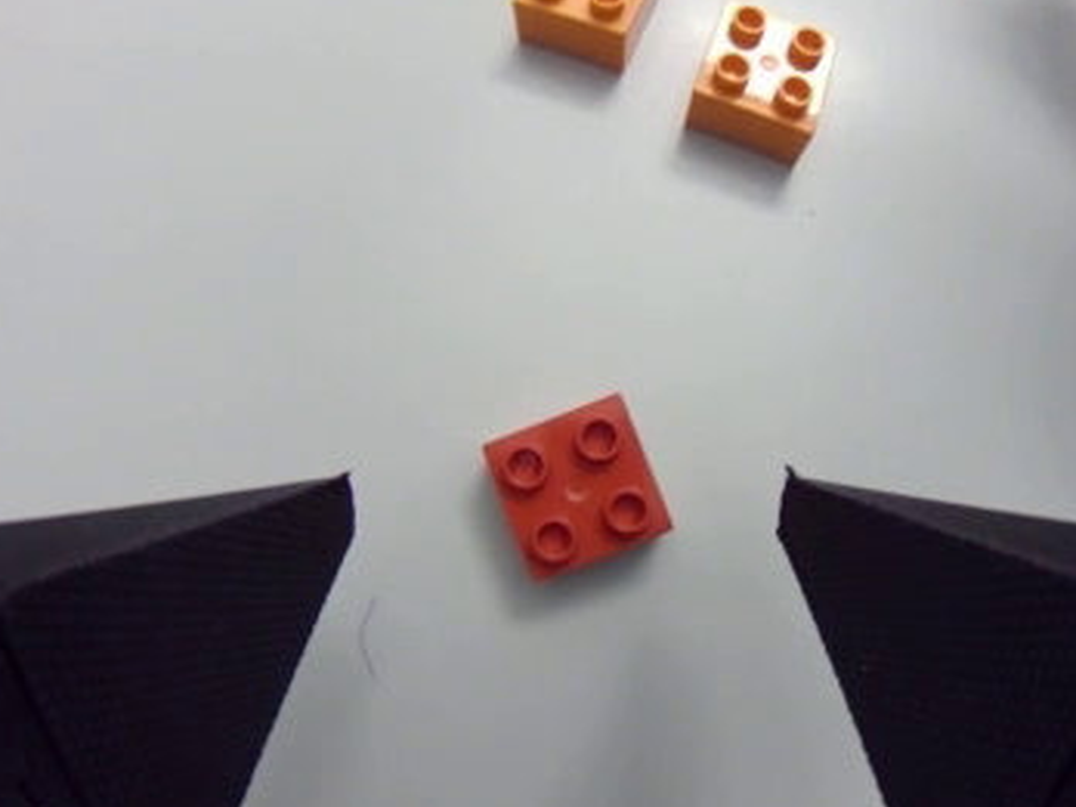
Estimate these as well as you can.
**Question:** Can you tell whether the square red plastic brick near (579, 480) is broader than 20 millimeters?
1: No
2: Yes
**Answer:** 2

**Question:** Which has the larger distance to the camera, the white worktop near (69, 211) or the square red plastic brick near (579, 480)?
1: the white worktop
2: the square red plastic brick
**Answer:** 1

